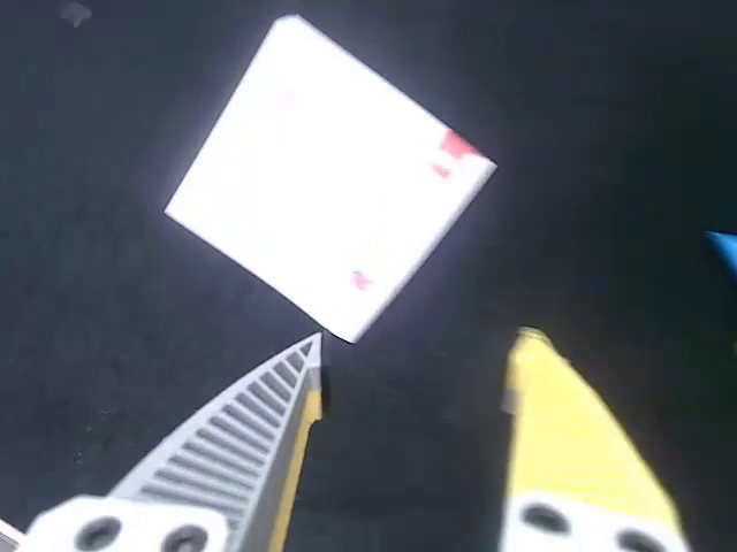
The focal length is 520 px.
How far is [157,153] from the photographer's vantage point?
0.223m

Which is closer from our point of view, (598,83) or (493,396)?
(598,83)

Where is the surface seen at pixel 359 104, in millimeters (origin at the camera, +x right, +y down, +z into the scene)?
(1, -67, 210)

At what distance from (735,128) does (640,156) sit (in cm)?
3.8

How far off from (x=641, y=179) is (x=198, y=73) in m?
0.185

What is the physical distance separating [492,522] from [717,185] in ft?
0.583

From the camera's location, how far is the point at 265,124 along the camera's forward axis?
216mm

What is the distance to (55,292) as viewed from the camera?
24.0cm

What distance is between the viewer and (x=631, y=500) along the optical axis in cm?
7.9

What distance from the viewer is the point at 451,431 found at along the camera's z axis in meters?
0.240

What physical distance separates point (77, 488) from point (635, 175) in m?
0.296

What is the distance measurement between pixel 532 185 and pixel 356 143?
0.074m

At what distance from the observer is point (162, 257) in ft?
0.764

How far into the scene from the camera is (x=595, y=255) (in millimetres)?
220

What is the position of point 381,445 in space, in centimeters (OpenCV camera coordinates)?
(1.1, 8.2, 24.4)

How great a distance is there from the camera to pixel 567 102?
0.209 m

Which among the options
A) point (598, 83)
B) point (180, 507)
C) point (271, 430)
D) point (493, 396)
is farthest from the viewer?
point (493, 396)

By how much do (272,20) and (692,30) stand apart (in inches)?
6.43

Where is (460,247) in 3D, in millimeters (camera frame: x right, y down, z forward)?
(44, -9, 223)

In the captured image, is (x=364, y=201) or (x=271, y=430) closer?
(x=271, y=430)

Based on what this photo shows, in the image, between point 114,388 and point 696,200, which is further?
point 114,388

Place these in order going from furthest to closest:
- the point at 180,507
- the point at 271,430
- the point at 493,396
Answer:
the point at 493,396
the point at 271,430
the point at 180,507

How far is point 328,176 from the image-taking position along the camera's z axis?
218 millimetres
